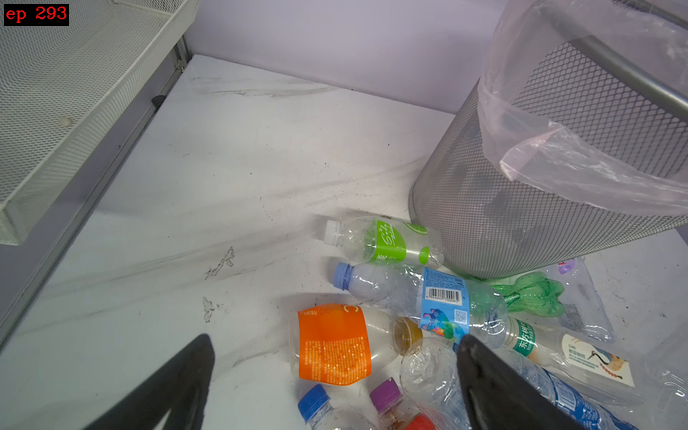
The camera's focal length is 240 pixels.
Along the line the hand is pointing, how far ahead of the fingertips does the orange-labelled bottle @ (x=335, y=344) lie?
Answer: Approximately 4.3 inches.
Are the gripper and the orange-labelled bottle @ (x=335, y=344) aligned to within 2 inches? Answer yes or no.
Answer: No.
